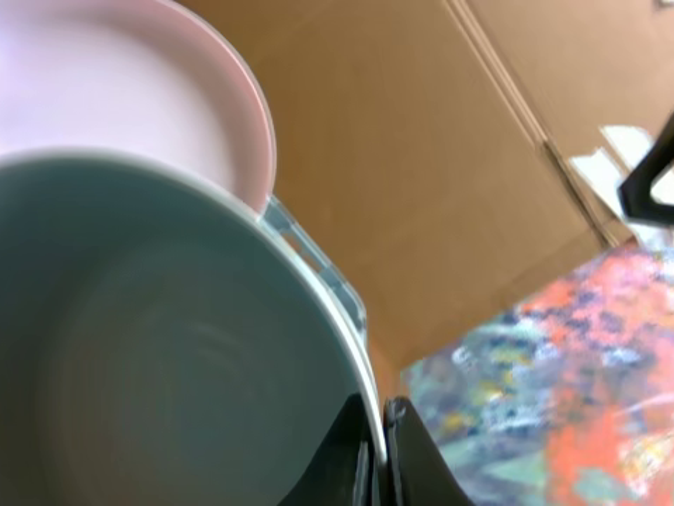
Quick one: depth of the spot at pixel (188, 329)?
About 5.1 inches.
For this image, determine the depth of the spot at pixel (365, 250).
About 32.2 inches.
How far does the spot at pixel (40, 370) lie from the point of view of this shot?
About 5.2 inches.
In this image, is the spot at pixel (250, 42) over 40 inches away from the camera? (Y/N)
N.
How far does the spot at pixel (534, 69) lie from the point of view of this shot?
About 27.7 inches.
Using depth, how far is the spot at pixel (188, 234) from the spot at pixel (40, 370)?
About 2.3 inches.
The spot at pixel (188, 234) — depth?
About 4.8 inches.
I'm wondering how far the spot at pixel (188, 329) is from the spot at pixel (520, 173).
About 28.5 inches.
